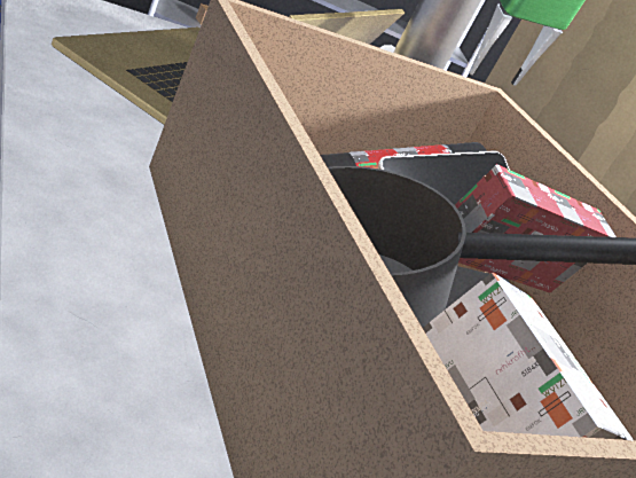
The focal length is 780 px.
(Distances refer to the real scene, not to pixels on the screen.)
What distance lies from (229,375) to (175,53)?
0.73 meters

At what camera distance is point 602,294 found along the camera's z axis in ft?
2.63

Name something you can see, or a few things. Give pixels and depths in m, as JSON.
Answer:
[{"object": "box", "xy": [527, 213], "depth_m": 0.692}]

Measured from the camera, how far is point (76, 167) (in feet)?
2.78

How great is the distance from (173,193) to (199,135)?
0.08 metres

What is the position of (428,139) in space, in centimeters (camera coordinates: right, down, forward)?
(14.1, -12.8, 100.5)

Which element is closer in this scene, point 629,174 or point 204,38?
point 204,38

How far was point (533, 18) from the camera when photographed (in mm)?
1213

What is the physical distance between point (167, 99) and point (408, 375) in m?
0.74

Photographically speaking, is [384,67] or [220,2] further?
[384,67]

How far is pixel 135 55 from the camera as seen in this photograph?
44.94 inches

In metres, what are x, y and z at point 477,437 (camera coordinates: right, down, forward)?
(0.077, 0.096, 0.380)

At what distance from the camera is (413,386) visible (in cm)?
41.8

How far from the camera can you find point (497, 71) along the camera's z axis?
5.334ft

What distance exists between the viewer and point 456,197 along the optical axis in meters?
0.80

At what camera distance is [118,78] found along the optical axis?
41.39 inches

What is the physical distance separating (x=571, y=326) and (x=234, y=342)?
391 millimetres
